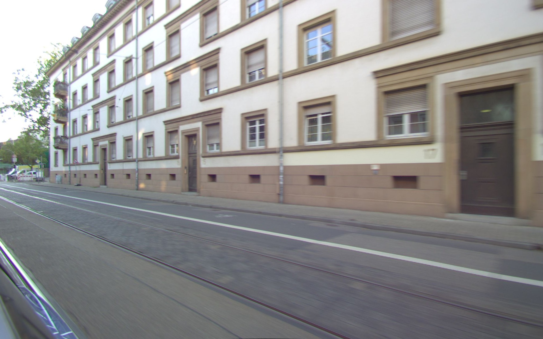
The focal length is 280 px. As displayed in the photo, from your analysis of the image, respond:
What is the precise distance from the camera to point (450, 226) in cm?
743

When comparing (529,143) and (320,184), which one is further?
(320,184)

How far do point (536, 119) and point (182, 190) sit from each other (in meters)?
16.3

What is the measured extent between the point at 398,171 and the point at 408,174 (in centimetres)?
33

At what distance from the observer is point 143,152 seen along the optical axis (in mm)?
21297

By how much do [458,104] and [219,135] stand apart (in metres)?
11.0

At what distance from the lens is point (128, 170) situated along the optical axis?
2293cm

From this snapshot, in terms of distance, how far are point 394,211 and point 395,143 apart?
2.21 metres

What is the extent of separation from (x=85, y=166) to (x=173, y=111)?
58.9 feet

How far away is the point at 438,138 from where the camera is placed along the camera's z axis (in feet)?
28.0

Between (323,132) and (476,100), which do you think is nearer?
(476,100)

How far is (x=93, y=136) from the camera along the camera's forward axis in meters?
28.4

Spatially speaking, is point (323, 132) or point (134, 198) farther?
point (134, 198)

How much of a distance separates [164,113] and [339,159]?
43.6ft

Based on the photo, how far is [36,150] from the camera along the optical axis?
66112mm

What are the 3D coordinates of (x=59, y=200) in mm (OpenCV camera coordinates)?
(-12111, 1798, 16478)

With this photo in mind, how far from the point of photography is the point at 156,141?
784 inches

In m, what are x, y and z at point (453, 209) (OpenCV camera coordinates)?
(5.44, 1.16, 8.26)

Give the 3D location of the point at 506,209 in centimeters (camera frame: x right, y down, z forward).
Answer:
(658, 110, 775)

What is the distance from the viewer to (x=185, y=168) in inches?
697

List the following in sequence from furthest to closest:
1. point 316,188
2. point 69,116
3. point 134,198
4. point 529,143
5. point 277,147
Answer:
point 69,116 → point 134,198 → point 277,147 → point 316,188 → point 529,143

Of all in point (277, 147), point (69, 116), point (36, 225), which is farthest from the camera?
point (69, 116)

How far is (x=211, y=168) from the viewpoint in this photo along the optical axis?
51.8ft
